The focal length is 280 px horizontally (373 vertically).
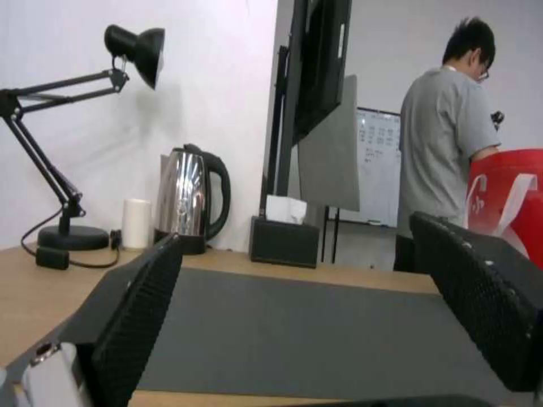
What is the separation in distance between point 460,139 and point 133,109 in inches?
51.89

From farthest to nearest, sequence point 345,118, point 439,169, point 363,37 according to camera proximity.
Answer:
point 363,37 > point 345,118 > point 439,169

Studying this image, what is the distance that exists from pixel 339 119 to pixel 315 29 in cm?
78.5

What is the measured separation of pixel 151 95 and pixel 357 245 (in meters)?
2.491

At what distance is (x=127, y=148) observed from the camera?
86.2 cm

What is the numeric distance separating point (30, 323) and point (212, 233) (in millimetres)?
511

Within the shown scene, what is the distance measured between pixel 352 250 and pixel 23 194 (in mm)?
2669

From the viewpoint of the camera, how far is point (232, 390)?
26.9 centimetres

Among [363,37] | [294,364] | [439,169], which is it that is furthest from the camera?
[363,37]

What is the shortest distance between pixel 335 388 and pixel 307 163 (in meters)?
1.787

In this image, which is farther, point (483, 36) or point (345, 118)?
point (345, 118)

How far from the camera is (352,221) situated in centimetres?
284.3

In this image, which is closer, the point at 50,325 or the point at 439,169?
the point at 50,325

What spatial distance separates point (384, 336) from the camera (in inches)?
17.07

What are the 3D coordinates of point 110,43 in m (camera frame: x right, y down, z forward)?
(-0.384, -0.302, 0.650)

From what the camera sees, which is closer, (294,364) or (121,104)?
(294,364)

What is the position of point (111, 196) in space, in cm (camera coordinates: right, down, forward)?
(-50.5, -3.5, 86.3)

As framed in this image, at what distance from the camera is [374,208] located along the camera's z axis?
8.947ft

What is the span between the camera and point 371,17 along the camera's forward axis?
2.814 metres

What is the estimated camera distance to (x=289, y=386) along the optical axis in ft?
0.942

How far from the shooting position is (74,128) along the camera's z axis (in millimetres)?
845

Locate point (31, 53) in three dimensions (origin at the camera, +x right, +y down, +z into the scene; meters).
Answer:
(-0.726, -0.362, 0.825)

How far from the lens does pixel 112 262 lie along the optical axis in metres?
0.588
